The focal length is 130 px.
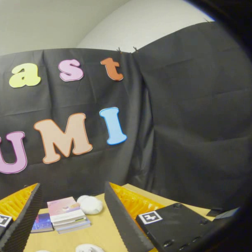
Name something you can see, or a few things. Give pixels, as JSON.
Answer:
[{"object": "wooden table", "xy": [97, 234]}]

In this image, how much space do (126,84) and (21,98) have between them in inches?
35.03

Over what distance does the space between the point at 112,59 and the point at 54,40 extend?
7.637ft

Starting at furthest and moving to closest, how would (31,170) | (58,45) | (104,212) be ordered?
1. (58,45)
2. (31,170)
3. (104,212)

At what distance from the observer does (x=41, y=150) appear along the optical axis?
74.1 cm

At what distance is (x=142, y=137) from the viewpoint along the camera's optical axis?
1139 millimetres

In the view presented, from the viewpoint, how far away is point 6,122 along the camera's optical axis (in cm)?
62.8

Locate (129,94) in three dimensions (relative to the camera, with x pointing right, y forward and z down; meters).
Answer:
(0.046, 1.175, -0.311)

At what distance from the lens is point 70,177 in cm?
81.9

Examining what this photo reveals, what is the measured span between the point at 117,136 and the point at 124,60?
2.854 feet

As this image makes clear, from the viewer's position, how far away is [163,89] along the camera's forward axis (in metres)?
1.071

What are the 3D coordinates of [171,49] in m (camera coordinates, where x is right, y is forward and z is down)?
(0.466, 0.928, -0.715)

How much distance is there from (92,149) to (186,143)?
71.2cm

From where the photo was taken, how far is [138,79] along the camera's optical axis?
1183 millimetres

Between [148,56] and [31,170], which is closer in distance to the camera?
[31,170]

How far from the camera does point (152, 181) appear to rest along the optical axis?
1146 millimetres

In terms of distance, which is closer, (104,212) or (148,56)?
(104,212)

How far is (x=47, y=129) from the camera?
786mm
